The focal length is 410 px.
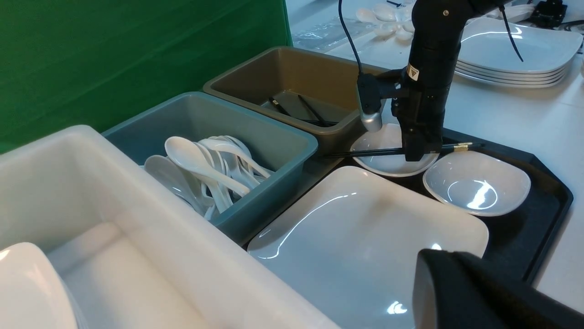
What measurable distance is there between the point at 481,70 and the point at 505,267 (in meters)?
0.469

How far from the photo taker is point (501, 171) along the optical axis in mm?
588

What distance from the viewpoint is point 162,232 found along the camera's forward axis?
1.441 feet

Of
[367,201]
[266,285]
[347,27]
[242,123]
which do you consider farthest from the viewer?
[347,27]

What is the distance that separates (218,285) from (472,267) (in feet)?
1.022

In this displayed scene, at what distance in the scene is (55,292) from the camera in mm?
460

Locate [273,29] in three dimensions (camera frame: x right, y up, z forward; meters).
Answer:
(-0.042, 0.299, 0.884)

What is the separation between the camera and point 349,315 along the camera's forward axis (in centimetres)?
45.3

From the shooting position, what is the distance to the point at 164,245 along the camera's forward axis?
1.488ft

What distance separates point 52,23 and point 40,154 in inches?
6.85

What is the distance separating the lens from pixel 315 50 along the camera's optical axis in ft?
3.504

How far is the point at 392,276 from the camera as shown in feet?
1.596

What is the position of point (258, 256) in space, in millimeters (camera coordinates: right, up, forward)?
(-45, -110, 522)

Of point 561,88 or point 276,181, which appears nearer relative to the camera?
point 276,181

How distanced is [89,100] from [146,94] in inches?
3.83

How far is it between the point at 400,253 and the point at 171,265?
10.79 inches

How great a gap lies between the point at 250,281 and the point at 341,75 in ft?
1.779

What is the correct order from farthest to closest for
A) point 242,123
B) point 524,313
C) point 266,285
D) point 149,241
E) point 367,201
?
1. point 242,123
2. point 367,201
3. point 149,241
4. point 266,285
5. point 524,313

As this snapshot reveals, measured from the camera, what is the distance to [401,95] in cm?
52.3

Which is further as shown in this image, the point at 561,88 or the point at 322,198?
the point at 561,88

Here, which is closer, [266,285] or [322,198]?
[266,285]

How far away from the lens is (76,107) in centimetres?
61.1

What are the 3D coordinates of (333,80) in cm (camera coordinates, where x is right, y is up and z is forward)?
(7.8, 17.4, 80.5)
